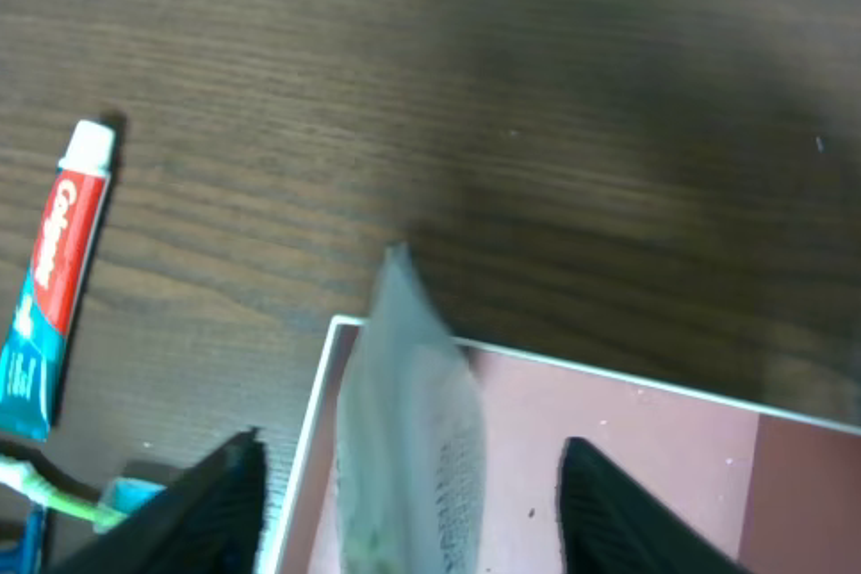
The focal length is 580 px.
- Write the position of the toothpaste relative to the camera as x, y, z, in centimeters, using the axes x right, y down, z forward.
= (-17.8, 6.3, 26.1)
